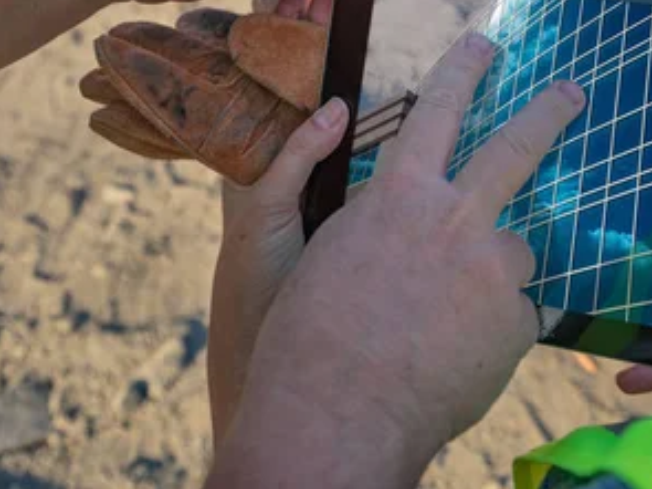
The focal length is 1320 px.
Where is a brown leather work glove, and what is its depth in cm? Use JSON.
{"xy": [208, 87], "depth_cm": 68.2}
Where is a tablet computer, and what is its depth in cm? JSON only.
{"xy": [639, 147], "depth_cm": 61.9}
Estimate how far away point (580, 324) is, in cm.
61.3
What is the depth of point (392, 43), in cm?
65.6
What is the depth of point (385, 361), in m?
0.52
